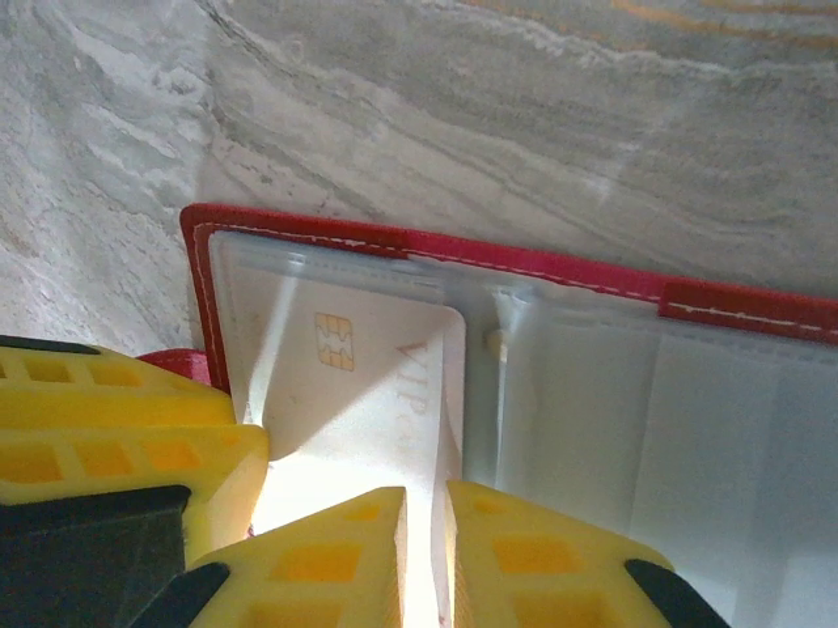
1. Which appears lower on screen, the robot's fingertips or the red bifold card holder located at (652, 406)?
The robot's fingertips
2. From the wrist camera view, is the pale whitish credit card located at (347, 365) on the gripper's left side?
Yep
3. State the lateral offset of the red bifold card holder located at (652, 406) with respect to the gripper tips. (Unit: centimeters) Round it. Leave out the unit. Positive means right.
3
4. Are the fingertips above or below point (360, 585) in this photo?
Above
